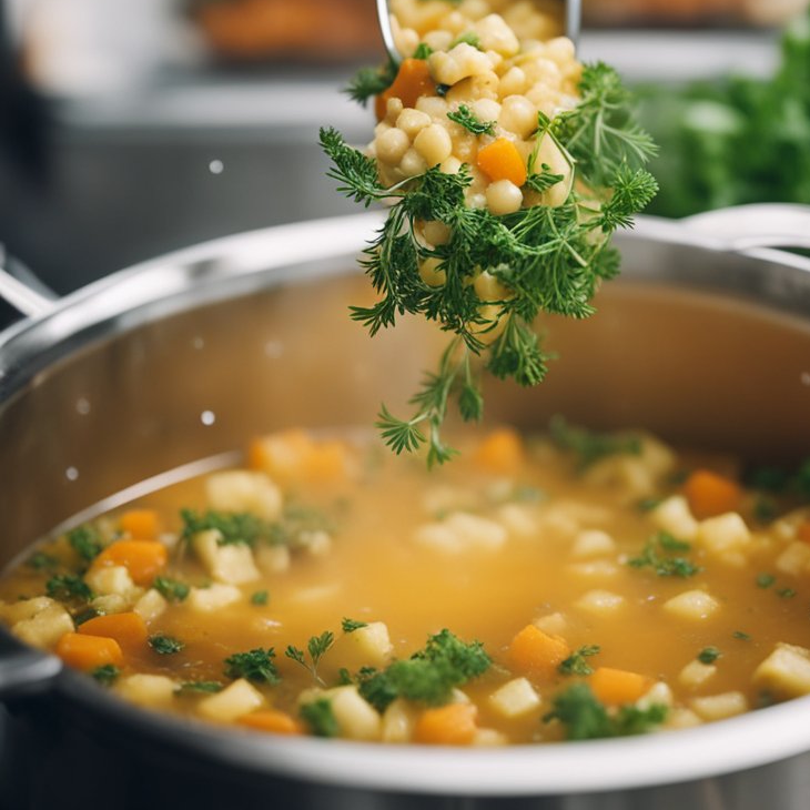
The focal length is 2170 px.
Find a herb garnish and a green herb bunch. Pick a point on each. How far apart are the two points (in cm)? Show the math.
Herb garnish: pixel (425, 671), depth: about 63.5 cm
Green herb bunch: pixel (498, 250), depth: about 62.3 cm
Difference in the image plane: about 12.6 cm
Depth difference = 63.5 - 62.3 = 1.2 cm
Straight-line distance = sqrt(difference in the image plane^2 + depth difference^2) = sqrt(12.6^2 + 1.2^2) = 12.7 cm
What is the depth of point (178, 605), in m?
0.709
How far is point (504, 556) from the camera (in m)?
0.742
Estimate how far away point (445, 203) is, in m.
0.624
